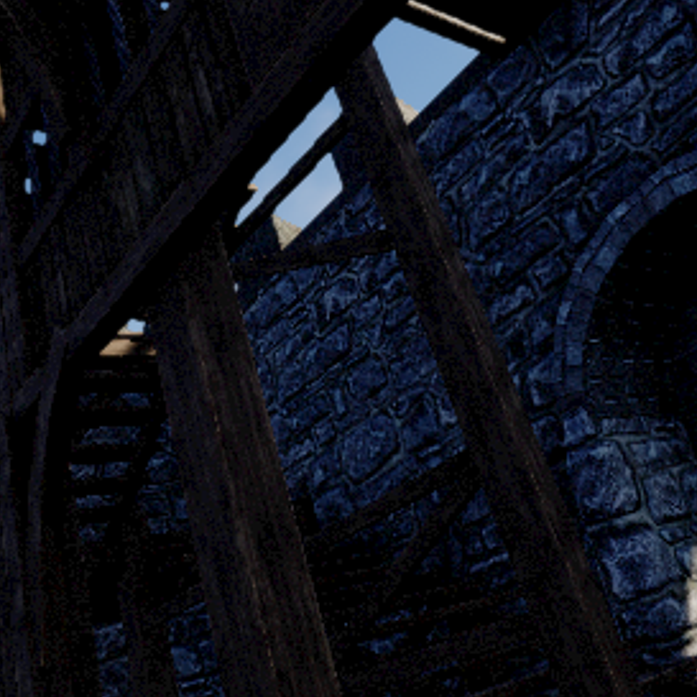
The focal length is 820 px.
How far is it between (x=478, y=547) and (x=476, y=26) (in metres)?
4.76

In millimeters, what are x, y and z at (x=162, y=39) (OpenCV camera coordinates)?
(-877, -1449, 3670)

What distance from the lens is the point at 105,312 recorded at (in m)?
3.93

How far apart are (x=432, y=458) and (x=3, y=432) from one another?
14.7 ft

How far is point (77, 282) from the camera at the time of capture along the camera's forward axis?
4.33 m

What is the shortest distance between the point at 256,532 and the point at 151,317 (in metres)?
1.17

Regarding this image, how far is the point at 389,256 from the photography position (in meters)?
8.76

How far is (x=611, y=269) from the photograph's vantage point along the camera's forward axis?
262 inches

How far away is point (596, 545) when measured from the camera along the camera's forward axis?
6534mm

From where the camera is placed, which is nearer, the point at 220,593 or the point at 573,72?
the point at 220,593

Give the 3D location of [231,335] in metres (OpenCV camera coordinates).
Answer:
(-0.54, -0.07, 3.67)

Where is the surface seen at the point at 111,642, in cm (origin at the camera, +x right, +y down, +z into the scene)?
(-292, 352, 1022)

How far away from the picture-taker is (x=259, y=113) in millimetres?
2995

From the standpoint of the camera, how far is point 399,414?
28.1 ft

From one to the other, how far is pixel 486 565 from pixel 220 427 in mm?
4906

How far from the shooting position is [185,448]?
11.7ft

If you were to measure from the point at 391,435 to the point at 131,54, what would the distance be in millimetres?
5356

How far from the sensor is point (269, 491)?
3.41 metres

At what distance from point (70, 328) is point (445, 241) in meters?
2.32
